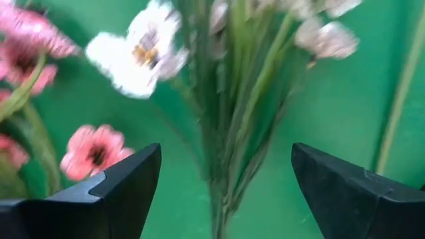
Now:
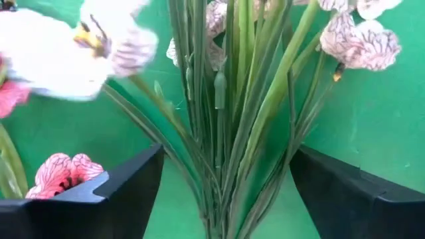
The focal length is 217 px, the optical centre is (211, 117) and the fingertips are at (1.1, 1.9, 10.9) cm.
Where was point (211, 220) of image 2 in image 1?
[214, 178]
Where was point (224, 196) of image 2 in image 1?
[225, 159]
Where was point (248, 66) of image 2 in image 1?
[243, 56]
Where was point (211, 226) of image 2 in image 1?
[213, 183]
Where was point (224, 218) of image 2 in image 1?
[225, 177]
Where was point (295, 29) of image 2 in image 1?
[277, 33]
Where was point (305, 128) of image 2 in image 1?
[288, 102]
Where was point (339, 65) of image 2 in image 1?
[312, 55]
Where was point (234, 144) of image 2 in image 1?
[232, 119]
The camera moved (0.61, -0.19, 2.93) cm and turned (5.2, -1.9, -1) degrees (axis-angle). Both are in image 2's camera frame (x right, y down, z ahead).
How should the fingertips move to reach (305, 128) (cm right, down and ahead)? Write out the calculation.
Match in image 1: (288, 102)
Lens distortion: small
With the camera's turn undone = (288, 102) rotated by (-5.2, 1.9, 1) degrees = (296, 123)
Shift in x = 296 - 305 = -9 px, too small to triangulate
Estimated depth ~ 10.4 cm
Right of the camera = (x - centre x) * depth / focal length = (305 - 211) * 10.4 / 217 = 4.5 cm
Down from the camera = (y - centre y) * depth / focal length = (128 - 117) * 10.4 / 217 = 0.5 cm
From the fingertips = (right, down, depth) - fingertips = (4.5, 0.5, 10.4) - (1.1, 1.9, 10.9) = (3.4, -1.4, -0.5) cm
Would the fingertips close on that exact spot? maybe
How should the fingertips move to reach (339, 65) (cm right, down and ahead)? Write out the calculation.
Match in image 1: (312, 55)
Lens distortion: small
With the camera's turn undone = (312, 55) rotated by (-5.2, 1.9, 1) degrees = (320, 77)
Shift in x = 320 - 339 = -19 px
Pixels from centre = 320 - 211 = 109 px
Depth = (focal length * move right - pixels from centre * move ahead) / shift = (217 * 0.61 - 109 * 2.93) / (-19) = (132.37 - 319.37) / (-19) = -187 / (-19) = 9.8 cm
Right of the camera = (x - centre x) * depth / focal length = (339 - 211) * 9.8 / 217 = 5.8 cm
Down from the camera = (y - centre y) * depth / focal length = (65 - 117) * 9.8 / 217 = -2.3 cm
From the fingertips = (right, down, depth) - fingertips = (5.8, -2.3, 9.8) - (1.1, 1.9, 10.9) = (4.7, -4.2, -1.1) cm
Would the fingertips close on that exact spot? no
